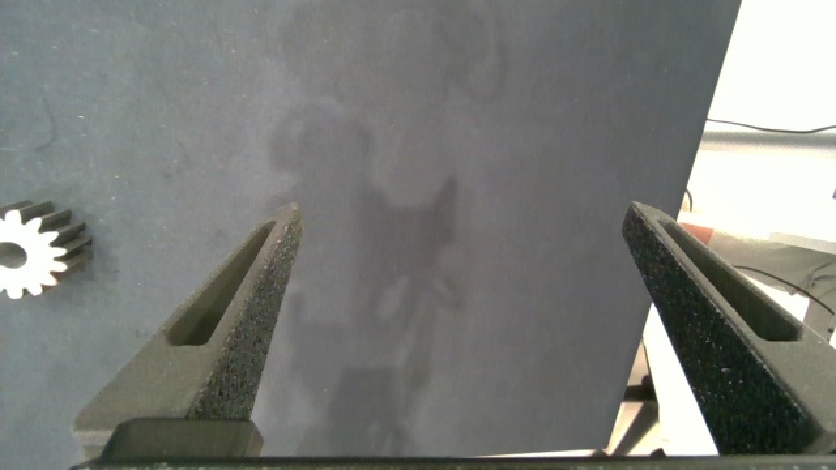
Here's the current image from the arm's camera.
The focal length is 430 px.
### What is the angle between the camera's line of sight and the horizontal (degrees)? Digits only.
70

